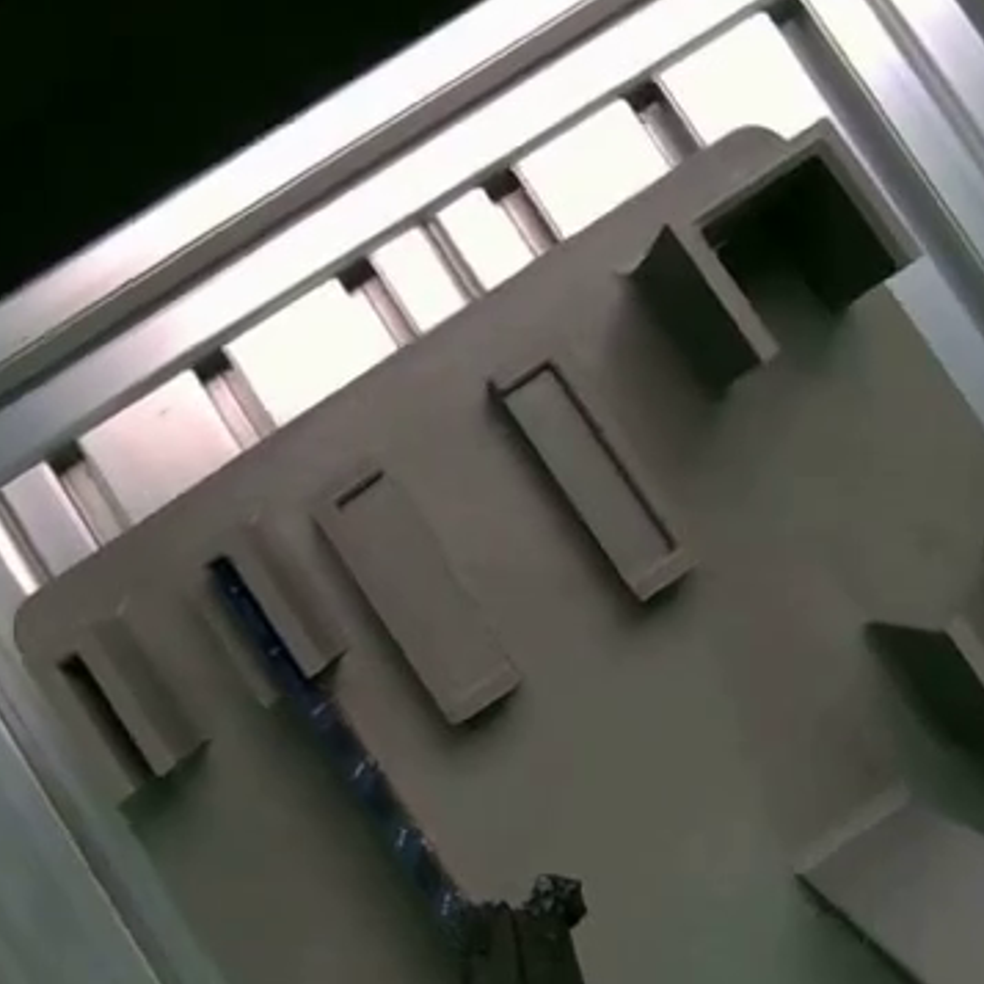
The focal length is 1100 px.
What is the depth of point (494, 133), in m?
0.254
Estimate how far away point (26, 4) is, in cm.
102.0
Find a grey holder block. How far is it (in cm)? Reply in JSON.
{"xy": [376, 530], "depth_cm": 23.4}
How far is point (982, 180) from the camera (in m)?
0.252
